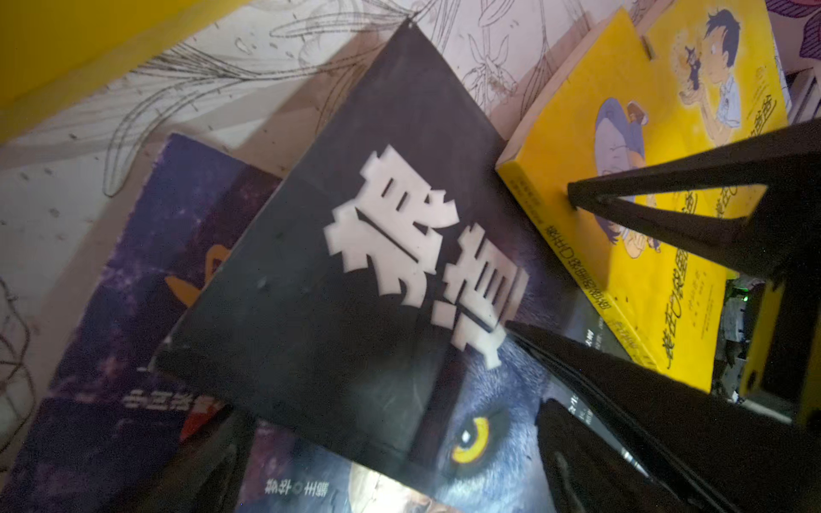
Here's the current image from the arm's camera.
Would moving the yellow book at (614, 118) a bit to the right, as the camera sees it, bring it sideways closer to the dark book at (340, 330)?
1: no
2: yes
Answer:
1: no
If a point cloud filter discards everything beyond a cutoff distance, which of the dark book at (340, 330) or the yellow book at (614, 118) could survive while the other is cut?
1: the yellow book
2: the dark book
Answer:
2: the dark book
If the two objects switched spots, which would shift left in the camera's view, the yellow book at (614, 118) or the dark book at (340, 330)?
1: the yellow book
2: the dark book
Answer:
1: the yellow book
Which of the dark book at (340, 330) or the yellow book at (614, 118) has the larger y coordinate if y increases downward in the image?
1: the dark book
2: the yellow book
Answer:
1: the dark book
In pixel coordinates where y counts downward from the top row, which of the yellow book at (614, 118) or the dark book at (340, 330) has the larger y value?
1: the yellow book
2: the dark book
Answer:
2: the dark book
